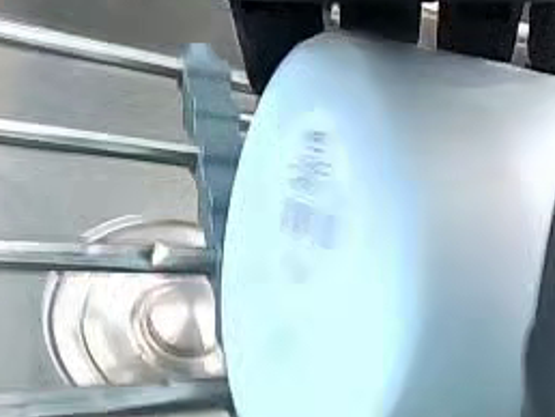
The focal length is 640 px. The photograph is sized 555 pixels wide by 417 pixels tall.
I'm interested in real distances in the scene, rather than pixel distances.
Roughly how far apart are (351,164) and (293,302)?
0.078 ft

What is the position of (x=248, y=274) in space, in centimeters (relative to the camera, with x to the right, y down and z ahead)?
(-0.4, 1.1, 11.0)

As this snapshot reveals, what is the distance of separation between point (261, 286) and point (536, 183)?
4.7 centimetres

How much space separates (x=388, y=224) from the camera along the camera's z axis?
0.272 ft

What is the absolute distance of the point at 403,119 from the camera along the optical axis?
8.5cm

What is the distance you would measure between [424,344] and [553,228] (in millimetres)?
26

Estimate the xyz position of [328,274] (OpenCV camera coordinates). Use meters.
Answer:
(0.007, 0.009, 0.092)

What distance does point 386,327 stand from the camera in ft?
0.266

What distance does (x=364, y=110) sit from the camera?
0.288 ft

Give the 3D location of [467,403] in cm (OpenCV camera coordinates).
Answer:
(2.4, 2.5, 7.9)

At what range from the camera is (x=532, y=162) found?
82mm

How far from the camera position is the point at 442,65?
91 mm

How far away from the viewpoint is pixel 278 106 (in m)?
0.101

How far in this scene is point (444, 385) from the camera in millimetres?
79

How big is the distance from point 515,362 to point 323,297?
2.8 centimetres

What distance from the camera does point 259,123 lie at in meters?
0.107

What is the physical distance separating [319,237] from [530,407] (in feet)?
0.127
